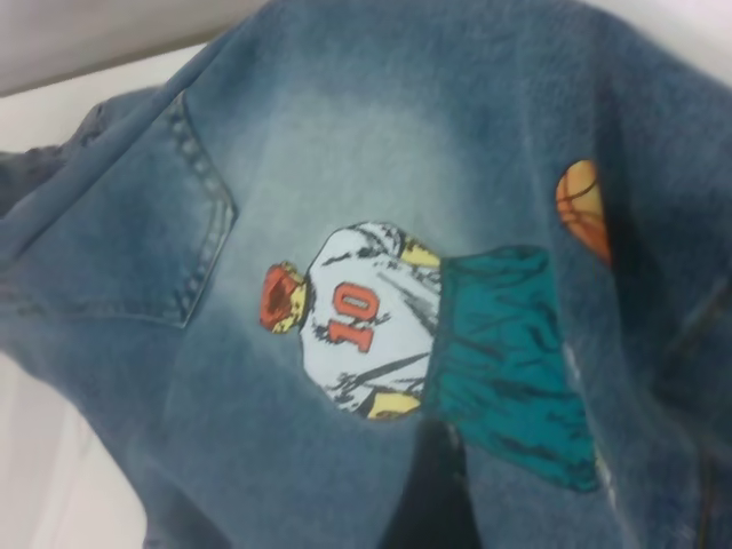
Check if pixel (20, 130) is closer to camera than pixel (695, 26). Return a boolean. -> false
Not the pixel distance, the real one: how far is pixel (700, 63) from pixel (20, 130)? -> around 0.582 metres
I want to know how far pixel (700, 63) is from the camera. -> around 0.226 metres
